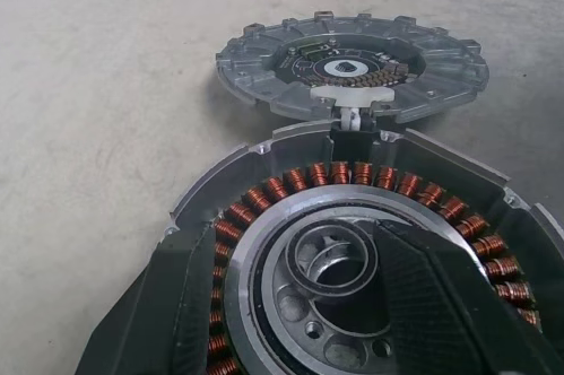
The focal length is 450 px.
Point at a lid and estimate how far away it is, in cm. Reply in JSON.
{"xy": [324, 67], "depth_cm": 15.4}
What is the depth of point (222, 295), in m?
0.104
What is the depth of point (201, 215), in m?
0.127
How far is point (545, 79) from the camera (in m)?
0.164
